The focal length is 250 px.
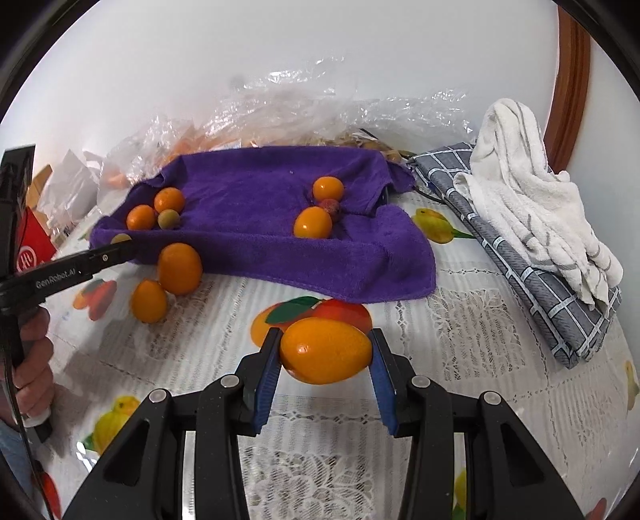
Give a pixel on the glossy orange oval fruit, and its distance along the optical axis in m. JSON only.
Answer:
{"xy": [325, 352], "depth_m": 0.098}

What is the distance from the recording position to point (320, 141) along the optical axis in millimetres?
319

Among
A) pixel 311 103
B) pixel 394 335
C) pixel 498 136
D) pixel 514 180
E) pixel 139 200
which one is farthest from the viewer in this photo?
pixel 311 103

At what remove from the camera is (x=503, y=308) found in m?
0.167

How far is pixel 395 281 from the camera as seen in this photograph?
0.570ft

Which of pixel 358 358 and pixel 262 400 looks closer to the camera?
pixel 262 400

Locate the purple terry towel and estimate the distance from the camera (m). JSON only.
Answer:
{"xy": [260, 240], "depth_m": 0.173}

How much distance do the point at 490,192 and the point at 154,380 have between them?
1.124 feet

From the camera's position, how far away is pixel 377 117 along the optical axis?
27.6cm

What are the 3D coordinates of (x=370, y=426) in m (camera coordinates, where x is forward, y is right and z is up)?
(0.118, 0.025, -0.088)

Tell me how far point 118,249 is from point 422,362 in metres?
0.246

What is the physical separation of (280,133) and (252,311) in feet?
0.936

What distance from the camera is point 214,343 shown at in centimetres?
15.5

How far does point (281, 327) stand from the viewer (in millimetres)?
165

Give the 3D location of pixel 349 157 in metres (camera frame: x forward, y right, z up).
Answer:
(0.299, 0.031, 0.151)

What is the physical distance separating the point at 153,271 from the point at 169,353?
0.099 meters

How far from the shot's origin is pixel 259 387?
7.5 cm

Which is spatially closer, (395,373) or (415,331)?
(395,373)

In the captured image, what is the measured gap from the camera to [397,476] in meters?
0.096
